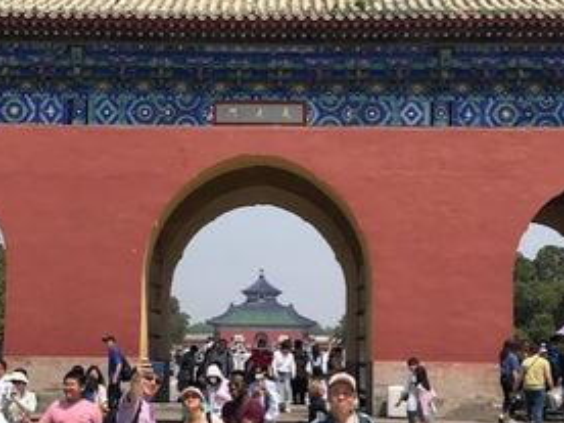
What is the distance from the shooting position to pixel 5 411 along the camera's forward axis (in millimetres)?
9362

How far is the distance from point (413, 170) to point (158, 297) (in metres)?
4.90

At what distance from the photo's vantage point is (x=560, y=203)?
66.4 ft

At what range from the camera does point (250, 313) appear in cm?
6967

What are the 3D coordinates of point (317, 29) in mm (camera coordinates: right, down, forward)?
(513, -2673, 15828)

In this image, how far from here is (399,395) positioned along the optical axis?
616 inches

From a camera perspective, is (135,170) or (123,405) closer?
(123,405)

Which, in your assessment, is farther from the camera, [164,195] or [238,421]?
[164,195]

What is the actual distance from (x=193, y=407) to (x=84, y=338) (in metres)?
9.25

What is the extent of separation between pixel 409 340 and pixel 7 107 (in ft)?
23.2

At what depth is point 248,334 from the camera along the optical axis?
6813 cm

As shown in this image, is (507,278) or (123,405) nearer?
(123,405)

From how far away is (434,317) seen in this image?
16131 mm

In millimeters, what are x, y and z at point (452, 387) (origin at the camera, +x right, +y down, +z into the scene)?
(2498, 2593, 15937)

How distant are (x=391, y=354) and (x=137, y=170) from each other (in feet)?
15.4

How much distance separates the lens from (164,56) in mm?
16251

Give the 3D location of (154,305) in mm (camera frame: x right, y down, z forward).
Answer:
(-2155, 1586, 17818)

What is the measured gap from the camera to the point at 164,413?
15.3 m

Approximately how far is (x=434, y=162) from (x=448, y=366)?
3.07m

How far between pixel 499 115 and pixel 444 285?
274 cm

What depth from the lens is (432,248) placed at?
16.3 m
